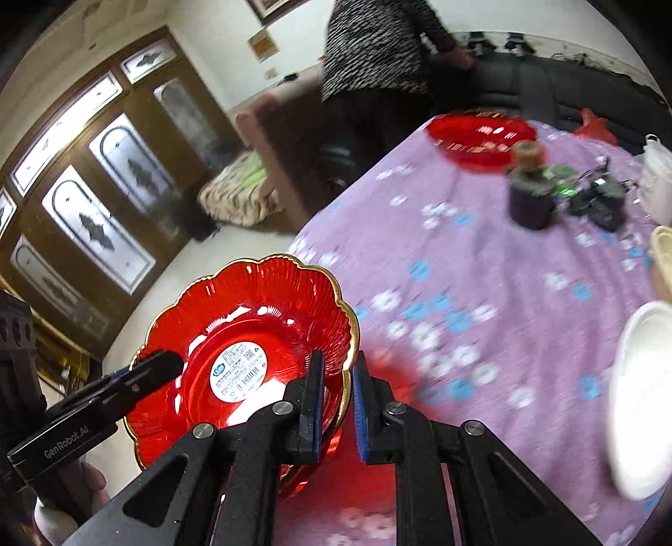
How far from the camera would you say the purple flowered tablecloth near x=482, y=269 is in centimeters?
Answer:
~22.5 cm
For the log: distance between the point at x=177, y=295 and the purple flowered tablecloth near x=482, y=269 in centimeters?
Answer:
~235.7 cm
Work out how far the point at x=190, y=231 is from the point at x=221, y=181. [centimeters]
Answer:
~75.9 cm
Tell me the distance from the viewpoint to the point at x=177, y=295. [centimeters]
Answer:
~201.7 cm
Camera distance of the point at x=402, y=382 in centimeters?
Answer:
~19.7 cm
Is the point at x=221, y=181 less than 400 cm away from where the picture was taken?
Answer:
yep
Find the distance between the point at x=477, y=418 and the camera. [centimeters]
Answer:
~15.4 cm
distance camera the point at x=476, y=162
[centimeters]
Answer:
~31.1 cm
